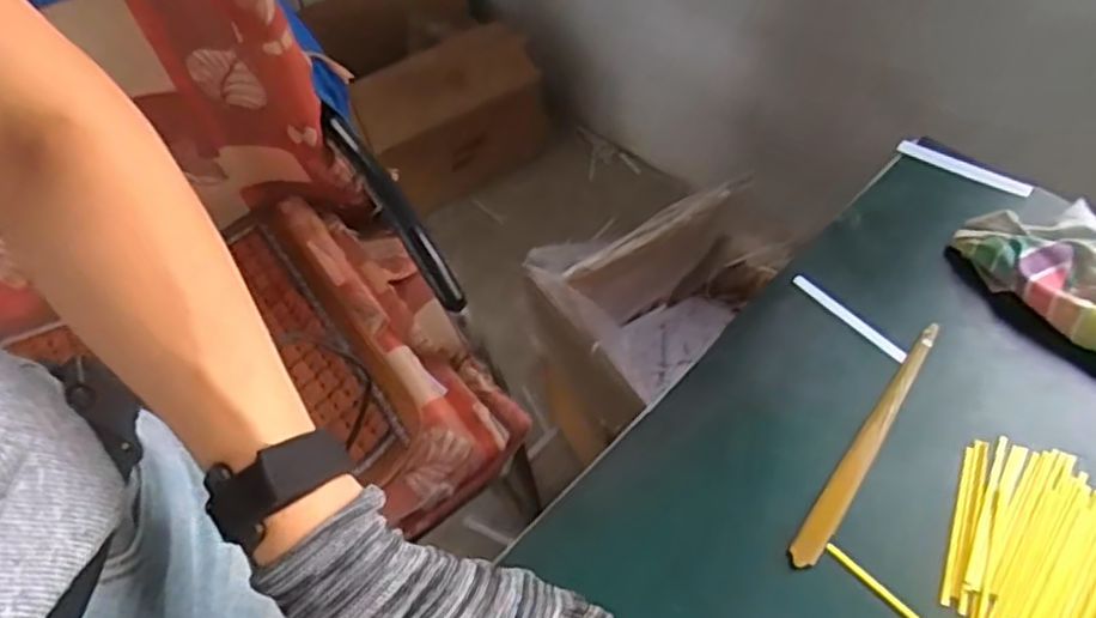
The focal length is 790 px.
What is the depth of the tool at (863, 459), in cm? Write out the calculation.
Edges: (938, 327), (794, 567)
True size across the view ≈ 18.9 cm
Apparent size = sqrt((938 - 794)^2 + (567 - 327)^2) = 280 px
Depth = focal length * true size / apparent size = 790 * 18.9 / 280 = 53.3 cm
